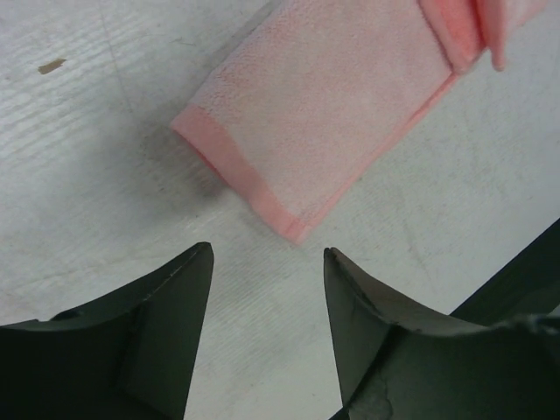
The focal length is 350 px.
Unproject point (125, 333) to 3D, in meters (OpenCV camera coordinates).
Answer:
(-0.031, 0.024, 0.070)

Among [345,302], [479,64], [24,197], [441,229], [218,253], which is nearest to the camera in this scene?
[345,302]

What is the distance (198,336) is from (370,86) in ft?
0.62

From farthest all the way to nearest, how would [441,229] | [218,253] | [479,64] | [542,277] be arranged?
[542,277] → [441,229] → [479,64] → [218,253]

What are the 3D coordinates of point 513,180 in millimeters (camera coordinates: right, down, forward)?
(223, -32, 323)

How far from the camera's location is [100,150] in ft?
0.58

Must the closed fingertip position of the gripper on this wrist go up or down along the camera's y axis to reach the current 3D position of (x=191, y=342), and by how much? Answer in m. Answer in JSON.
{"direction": "down", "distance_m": 0.028}

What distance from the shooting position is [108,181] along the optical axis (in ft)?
0.60

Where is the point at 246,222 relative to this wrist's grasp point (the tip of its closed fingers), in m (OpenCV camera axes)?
(-0.016, -0.011, 0.075)

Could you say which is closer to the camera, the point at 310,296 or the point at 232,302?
the point at 232,302

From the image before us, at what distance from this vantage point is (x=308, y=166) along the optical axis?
0.23 metres

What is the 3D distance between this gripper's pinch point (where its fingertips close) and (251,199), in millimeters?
65

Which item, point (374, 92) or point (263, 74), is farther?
point (374, 92)

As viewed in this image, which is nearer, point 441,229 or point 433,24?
point 433,24

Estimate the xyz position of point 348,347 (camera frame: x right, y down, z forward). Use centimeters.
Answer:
(2.1, 3.9, 10.0)

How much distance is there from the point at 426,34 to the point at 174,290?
238mm

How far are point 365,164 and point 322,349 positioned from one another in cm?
15.7

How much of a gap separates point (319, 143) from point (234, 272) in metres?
0.10

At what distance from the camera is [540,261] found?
0.39 metres

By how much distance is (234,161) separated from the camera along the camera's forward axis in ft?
0.61

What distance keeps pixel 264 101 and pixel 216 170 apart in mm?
47

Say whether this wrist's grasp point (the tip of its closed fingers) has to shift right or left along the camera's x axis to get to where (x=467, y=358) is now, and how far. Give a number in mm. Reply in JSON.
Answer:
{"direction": "right", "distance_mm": 29}

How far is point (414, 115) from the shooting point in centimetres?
25.2

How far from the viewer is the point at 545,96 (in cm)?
30.5

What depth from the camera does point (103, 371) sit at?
0.202ft

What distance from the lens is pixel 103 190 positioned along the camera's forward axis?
0.18 meters

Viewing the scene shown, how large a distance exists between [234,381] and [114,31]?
0.24 m
